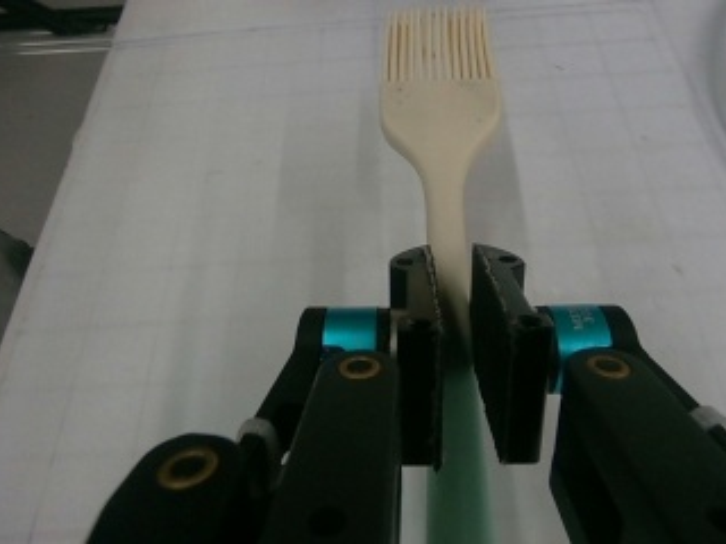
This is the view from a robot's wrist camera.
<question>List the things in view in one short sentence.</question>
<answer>A cream and green brush-like utensil, a black gripper with blue-teal parts, and a white surface with faint grid lines are in view.</answer>
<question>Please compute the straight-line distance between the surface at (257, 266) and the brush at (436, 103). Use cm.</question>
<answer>8.0</answer>
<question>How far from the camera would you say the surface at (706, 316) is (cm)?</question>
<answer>14.0</answer>
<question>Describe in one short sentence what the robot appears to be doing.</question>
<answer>The gripper appears to be grasping a long-handled utensil by its handle.</answer>
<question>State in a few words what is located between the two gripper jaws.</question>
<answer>the handle of the cream and green utensil</answer>
